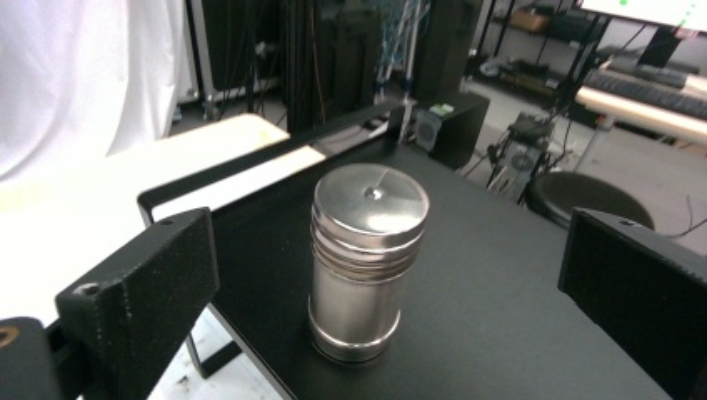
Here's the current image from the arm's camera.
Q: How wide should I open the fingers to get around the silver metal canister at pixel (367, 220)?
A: 4 cm
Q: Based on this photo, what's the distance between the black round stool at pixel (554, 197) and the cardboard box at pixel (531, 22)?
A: 199 cm
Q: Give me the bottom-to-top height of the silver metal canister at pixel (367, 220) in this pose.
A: 8 cm
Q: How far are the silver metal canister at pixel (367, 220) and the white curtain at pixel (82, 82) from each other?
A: 171 cm
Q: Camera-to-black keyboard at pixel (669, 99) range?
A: 100 cm
